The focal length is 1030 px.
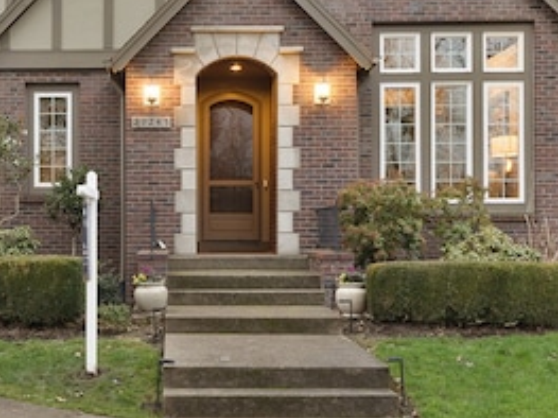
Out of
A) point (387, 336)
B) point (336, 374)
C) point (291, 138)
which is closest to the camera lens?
point (336, 374)

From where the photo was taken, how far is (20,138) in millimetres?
15697

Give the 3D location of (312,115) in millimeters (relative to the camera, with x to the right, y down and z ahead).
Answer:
(460, -1293, 14377)

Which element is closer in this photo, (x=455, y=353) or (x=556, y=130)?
(x=455, y=353)

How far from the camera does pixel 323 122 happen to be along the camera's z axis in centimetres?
1439

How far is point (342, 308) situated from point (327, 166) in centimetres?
230

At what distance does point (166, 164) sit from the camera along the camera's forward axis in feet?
46.8

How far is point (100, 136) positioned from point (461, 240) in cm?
579

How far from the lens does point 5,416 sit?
8.83 metres

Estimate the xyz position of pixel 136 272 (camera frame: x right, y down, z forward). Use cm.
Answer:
(-191, 86, 1389)

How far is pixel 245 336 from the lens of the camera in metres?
11.6

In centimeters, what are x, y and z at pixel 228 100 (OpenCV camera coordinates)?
(-79, -168, 1599)

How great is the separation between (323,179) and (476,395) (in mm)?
5271

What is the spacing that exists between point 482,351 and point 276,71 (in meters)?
4.92

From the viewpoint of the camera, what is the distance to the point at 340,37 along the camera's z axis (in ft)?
46.7

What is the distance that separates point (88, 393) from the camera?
9707 mm

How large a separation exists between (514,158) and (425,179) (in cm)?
137

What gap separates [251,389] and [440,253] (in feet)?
21.1

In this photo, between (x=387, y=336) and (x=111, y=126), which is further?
(x=111, y=126)

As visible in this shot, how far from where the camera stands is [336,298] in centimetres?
1298

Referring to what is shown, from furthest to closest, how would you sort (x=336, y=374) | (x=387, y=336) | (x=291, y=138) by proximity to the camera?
(x=291, y=138)
(x=387, y=336)
(x=336, y=374)

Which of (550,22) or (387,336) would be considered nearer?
(387,336)

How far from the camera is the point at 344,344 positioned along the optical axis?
11.0 meters
